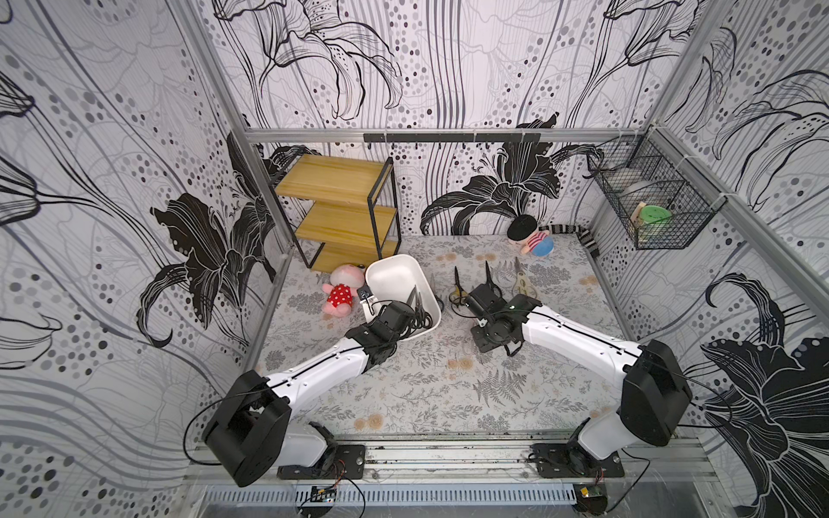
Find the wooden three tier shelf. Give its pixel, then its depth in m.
(336, 212), 1.068 m
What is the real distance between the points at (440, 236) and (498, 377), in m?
0.59
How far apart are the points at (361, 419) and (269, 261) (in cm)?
65.3
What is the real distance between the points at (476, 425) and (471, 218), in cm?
72.3
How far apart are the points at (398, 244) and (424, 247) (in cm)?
10.0
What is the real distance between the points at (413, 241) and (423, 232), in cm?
6.6
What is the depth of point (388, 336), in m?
0.66
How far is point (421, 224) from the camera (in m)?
1.24
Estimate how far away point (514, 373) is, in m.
0.89
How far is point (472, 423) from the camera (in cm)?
81.2
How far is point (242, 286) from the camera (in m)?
0.97
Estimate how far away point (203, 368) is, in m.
0.81
